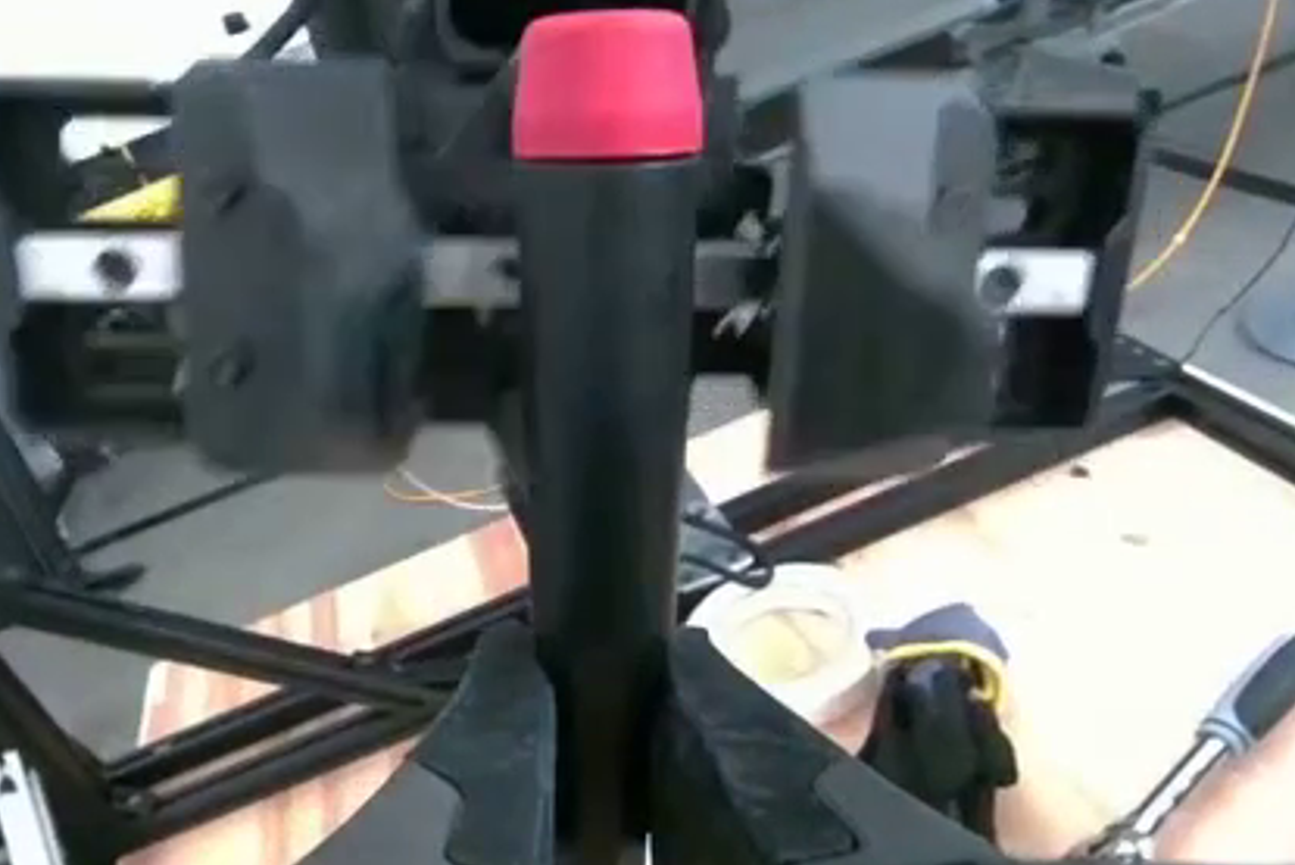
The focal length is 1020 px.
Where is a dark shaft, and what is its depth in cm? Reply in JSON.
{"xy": [603, 213], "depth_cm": 7.5}
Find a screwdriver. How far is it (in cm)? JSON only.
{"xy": [1284, 672], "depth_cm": 45.2}
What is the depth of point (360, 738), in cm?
64.0
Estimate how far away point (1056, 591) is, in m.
0.559
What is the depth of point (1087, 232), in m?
0.168
